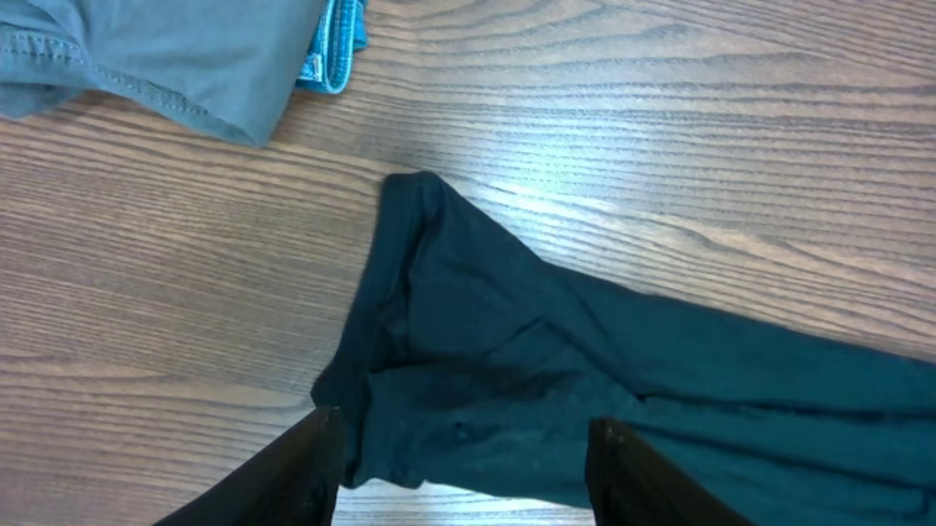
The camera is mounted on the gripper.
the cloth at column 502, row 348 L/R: right
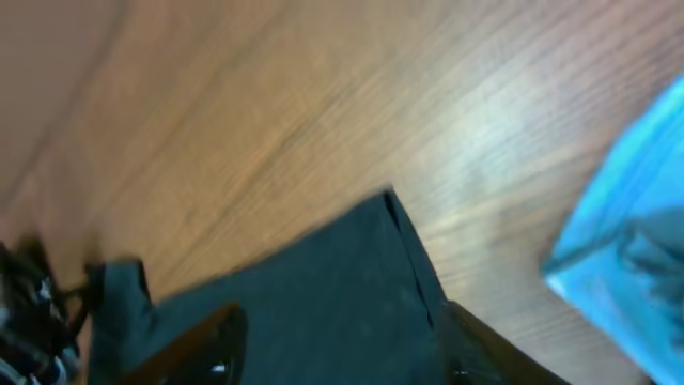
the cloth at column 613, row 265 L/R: right
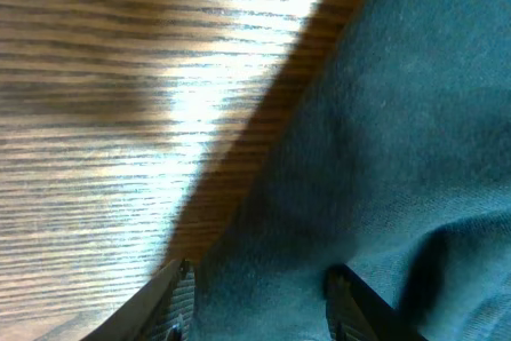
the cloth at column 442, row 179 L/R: right
